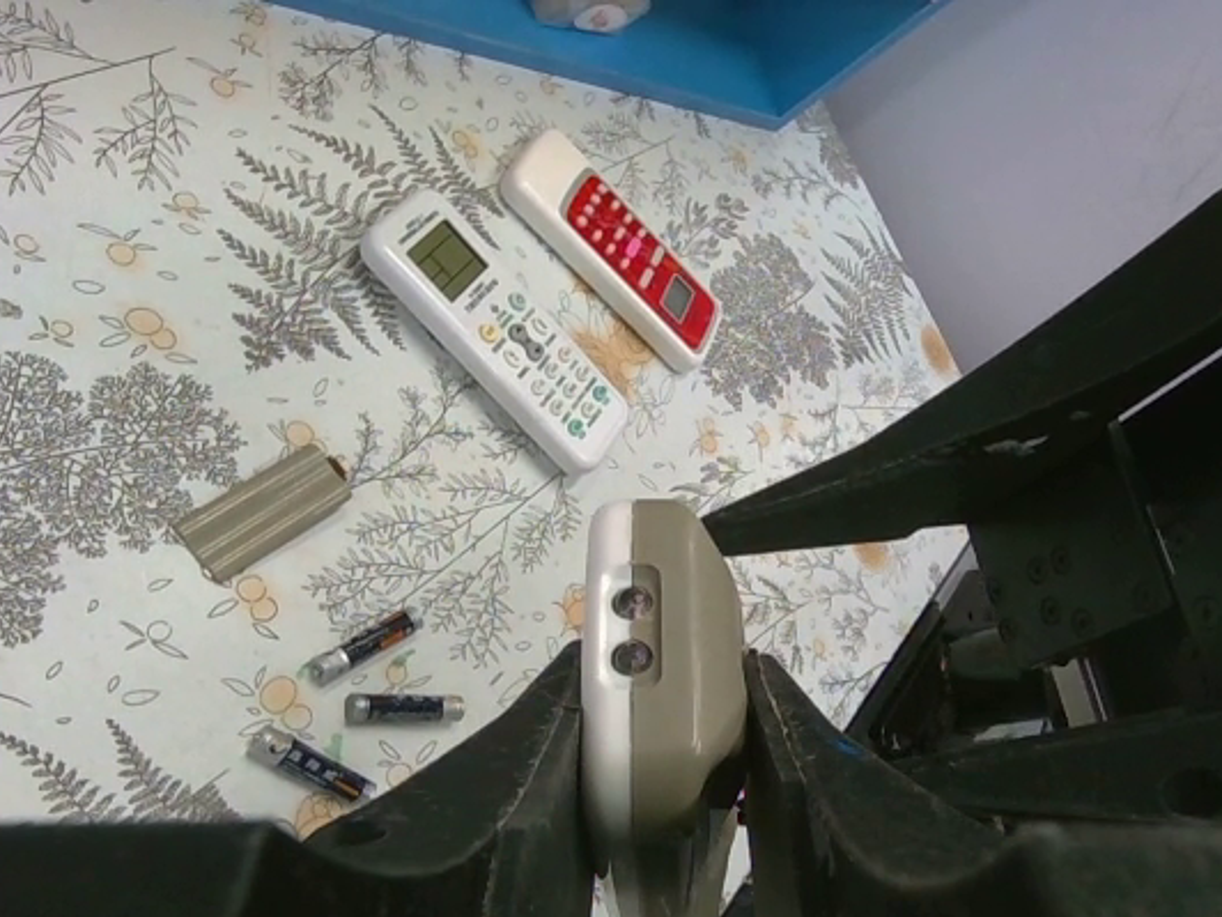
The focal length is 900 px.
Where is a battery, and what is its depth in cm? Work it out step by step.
Location: (361, 706)
Edges: (345, 710), (462, 710)
Apparent size = 462 − 345 = 117 px
Physical size ≈ 4.3 cm
Depth = focal length × physical size / apparent size = 900 × 4.3 / 117 = 33.1 cm
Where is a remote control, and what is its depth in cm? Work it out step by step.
Location: (421, 247)
Edges: (389, 213), (606, 451)
Apparent size = √((606 − 389)² + (451 − 213)²) = 322 px
Physical size ≈ 12.9 cm
Depth = focal length × physical size / apparent size = 900 × 12.9 / 322 = 36.1 cm
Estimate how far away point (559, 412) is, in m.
0.384
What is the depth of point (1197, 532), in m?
0.166
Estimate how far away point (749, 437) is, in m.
0.510
